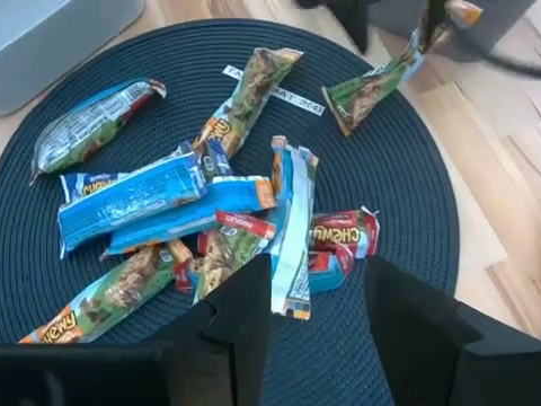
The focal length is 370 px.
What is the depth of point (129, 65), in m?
0.336
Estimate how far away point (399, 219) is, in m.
0.281
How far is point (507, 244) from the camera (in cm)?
27.3
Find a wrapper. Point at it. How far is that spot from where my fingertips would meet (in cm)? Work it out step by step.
Where the fingertips would meet: pixel (318, 268), depth ≈ 10.9 cm
Wrapper: pixel (85, 129), depth ≈ 29.6 cm
Ahead = object depth − fingertip depth = 29.6 − 10.9 = 18.7 cm
Right of the fingertips ≈ -17.1 cm
Down from the fingertips ≈ -8.1 cm
Distance = √(ahead² + right² + down²) = √(18.7² + (-17.1)² + (-8.1)²) = 26.6 cm
